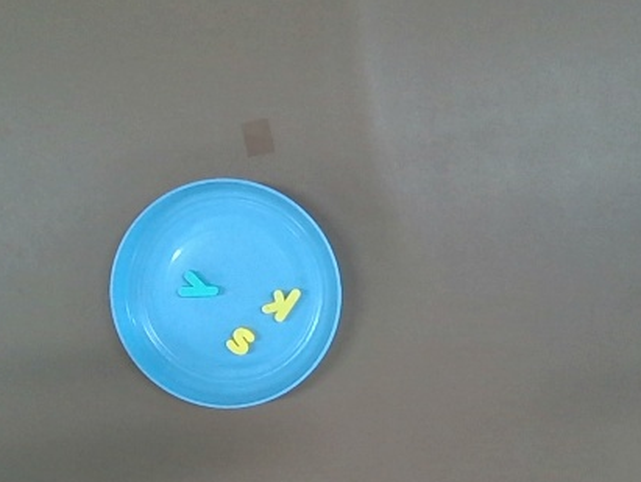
**Distance from the spot at pixel (637,261) to the spot at pixel (128,175)? I need it in cm. Answer in JSON.**
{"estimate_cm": 45.9}

**Distance of the spot at pixel (637,261) from the lens? I need it in cm. Answer in JSON.**
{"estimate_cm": 53.6}

**If I drew a straight line from the spot at pixel (230,301) to the spot at pixel (298,345), how long would it be? I need it in cm. Answer in JSON.**
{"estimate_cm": 7.2}

